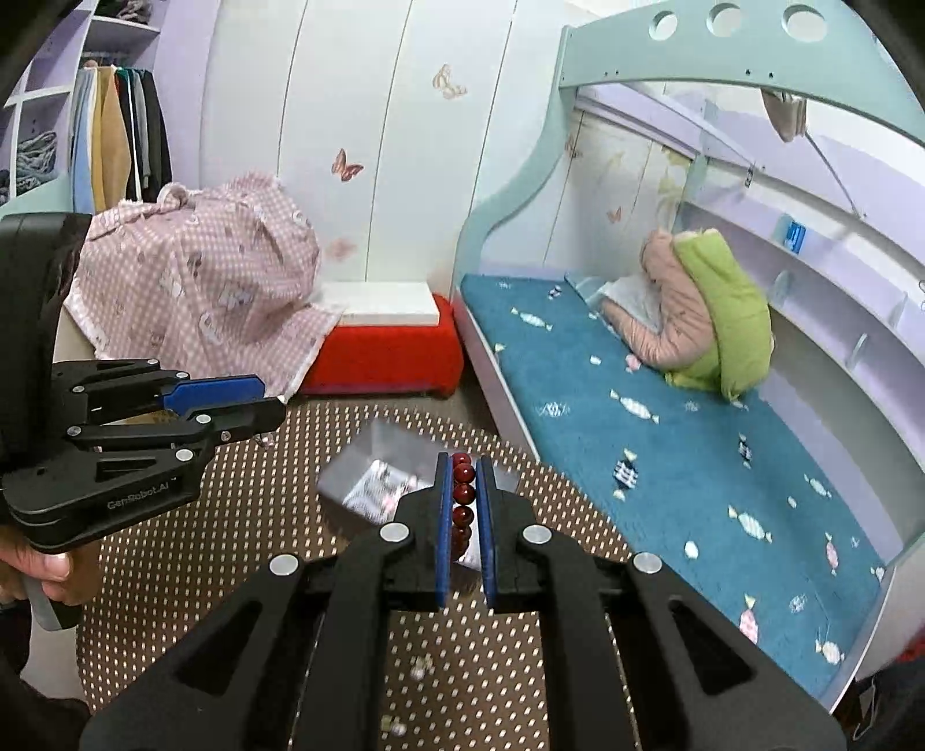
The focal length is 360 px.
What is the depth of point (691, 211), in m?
1.44
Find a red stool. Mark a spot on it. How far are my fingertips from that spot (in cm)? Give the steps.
Where the fingertips would meet: at (465, 474), depth ≈ 12.9 cm
Red stool: at (358, 358), depth ≈ 127.7 cm
Ahead = object depth - fingertip depth = 127.7 - 12.9 = 114.8 cm
Right of the fingertips ≈ -38.4 cm
Down from the fingertips ≈ -10.3 cm
Straight-line distance = √(ahead² + right² + down²) = √(114.8² + (-38.4)² + (-10.3)²) = 121.5 cm
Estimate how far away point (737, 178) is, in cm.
113.7
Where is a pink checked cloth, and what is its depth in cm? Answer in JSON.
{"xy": [200, 282], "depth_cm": 64.5}
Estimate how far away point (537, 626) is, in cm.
24.0
